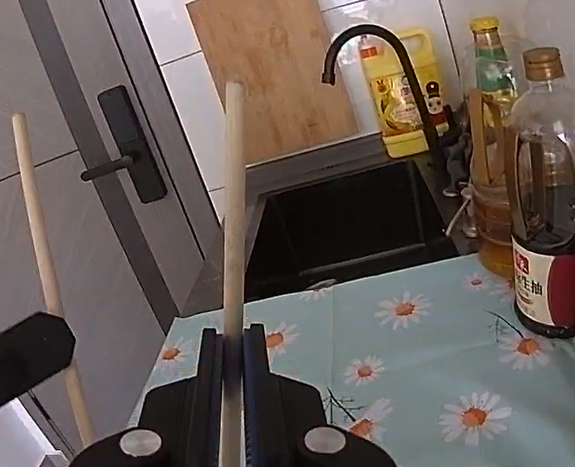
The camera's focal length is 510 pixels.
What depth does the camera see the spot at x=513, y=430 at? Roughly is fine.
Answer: It's about 36 cm away.
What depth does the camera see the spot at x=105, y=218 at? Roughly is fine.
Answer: It's about 121 cm away.
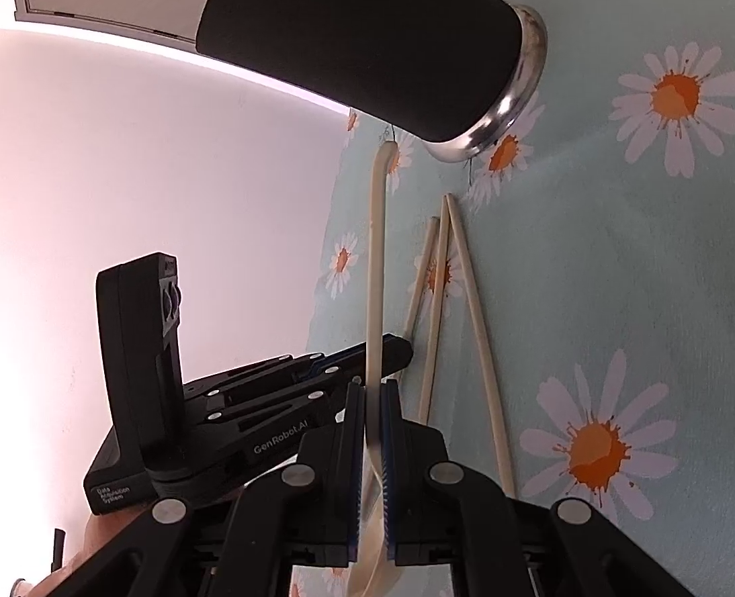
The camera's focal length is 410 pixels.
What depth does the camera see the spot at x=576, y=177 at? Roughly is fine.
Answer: It's about 15 cm away.
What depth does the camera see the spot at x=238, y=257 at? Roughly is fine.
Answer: It's about 142 cm away.
